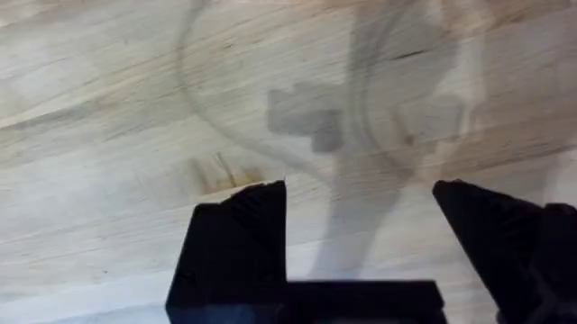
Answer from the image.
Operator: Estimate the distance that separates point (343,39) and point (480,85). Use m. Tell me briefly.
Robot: In the real scene, point (343,39) and point (480,85) are separated by 0.140m, point to point.
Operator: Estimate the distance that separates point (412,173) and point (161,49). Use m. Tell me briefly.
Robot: In the real scene, point (412,173) and point (161,49) are separated by 0.290m, point to point.
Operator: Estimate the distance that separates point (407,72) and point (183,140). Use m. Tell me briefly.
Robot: In the real scene, point (407,72) and point (183,140) are separated by 0.243m, point to point.
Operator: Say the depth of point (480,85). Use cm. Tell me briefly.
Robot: The z-distance from the camera to point (480,85) is 31.5cm.
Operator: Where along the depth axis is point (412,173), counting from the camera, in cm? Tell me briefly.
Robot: The depth of point (412,173) is 35.3cm.
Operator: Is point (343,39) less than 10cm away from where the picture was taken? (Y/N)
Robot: N
